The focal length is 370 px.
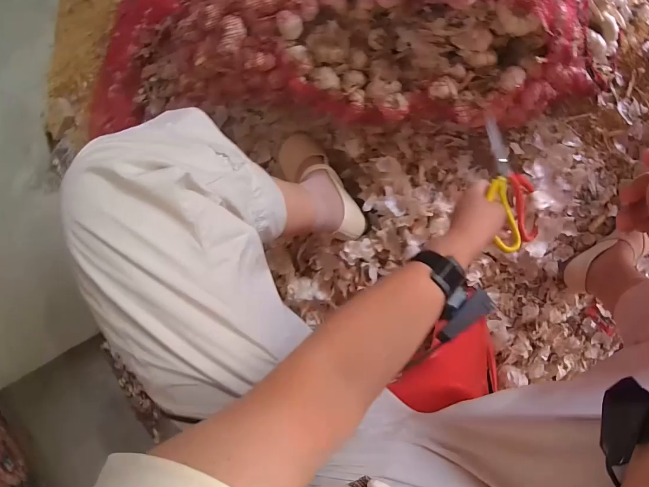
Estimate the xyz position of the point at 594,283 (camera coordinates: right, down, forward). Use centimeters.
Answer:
(44.9, 7.0, 48.9)

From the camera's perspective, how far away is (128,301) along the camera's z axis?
0.28 meters

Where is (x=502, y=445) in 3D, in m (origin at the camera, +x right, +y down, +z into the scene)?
(0.147, 0.181, 0.256)

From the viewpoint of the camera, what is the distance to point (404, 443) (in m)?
0.30

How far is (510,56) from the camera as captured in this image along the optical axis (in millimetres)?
475

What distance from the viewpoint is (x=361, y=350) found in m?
0.29

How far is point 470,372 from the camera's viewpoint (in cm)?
43.4

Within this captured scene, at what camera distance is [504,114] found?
0.51 meters

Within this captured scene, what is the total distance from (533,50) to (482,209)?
0.972 feet

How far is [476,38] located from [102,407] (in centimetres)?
156.5

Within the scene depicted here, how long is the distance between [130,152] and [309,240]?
41.3 cm

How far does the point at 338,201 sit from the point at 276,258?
191 millimetres

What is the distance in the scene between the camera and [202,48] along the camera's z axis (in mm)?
540

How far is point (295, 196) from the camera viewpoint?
0.54 metres

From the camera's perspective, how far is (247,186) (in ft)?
1.35

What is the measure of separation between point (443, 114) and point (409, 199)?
0.537ft

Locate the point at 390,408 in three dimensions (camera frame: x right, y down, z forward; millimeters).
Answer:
(66, 181, 366)
